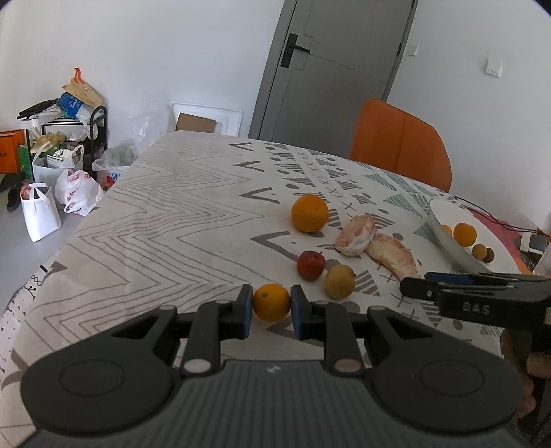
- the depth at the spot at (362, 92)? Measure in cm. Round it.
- around 152 centimeters
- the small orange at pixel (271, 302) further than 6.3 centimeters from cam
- yes
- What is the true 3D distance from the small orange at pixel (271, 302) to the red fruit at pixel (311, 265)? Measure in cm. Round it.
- around 8 centimeters
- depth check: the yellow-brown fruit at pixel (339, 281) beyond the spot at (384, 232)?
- no
